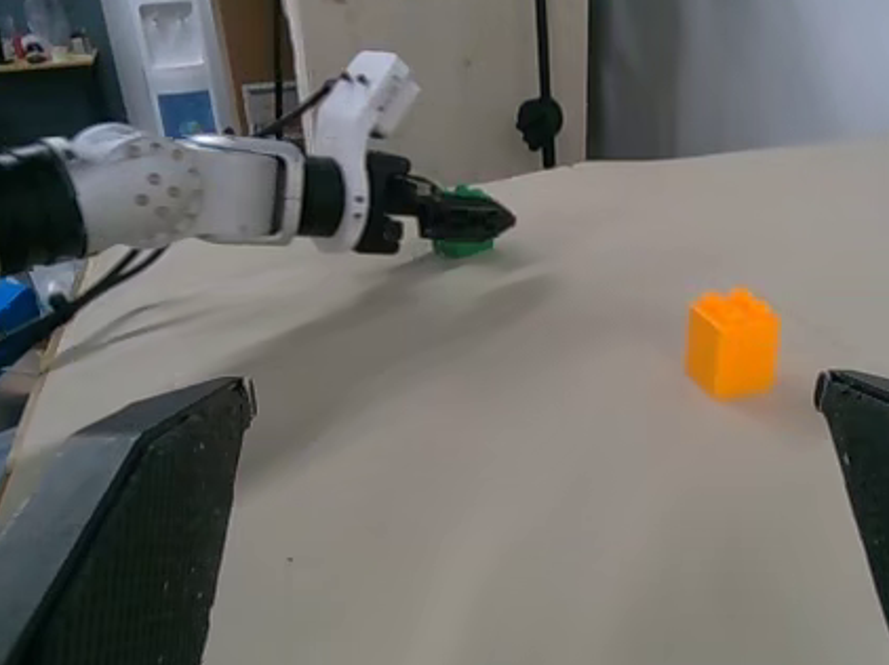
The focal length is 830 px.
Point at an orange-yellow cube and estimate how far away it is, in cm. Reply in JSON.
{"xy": [734, 329], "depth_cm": 36.8}
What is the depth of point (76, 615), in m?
0.060
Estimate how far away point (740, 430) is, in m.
0.359
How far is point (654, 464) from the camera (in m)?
0.341
